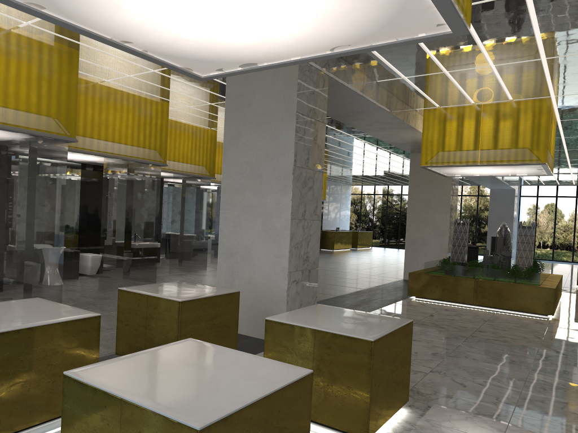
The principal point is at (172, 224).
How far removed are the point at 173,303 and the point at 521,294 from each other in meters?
11.7

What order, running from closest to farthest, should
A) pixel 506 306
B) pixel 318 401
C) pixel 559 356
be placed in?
1. pixel 318 401
2. pixel 559 356
3. pixel 506 306

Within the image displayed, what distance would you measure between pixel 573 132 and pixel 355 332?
693 inches

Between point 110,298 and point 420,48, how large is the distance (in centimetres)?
919

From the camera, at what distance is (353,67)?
11.0m

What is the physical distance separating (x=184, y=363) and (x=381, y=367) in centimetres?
263

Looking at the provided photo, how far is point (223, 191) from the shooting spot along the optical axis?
9998mm

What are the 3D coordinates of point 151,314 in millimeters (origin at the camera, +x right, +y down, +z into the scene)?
(-305, 1335, 7096)

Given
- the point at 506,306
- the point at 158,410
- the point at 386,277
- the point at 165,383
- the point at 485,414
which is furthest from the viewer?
the point at 386,277

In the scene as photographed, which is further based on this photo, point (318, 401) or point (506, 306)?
point (506, 306)

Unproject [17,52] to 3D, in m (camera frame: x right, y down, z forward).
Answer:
(-3.09, -3.43, 9.65)

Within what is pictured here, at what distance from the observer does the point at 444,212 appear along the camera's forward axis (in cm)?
1956

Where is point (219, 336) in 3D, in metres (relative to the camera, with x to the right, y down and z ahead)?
(0.73, 1.75, 7.50)

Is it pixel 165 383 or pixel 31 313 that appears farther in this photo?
pixel 31 313

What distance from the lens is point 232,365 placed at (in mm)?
3936

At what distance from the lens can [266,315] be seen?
30.6 feet

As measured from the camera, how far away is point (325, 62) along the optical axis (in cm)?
981

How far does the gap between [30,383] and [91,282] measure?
10.6 meters

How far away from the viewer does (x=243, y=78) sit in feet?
31.9

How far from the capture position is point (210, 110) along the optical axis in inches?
642

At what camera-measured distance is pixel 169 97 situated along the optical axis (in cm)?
1475

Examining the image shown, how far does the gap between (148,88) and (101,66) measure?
2.13 m

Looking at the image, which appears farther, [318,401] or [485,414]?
[485,414]
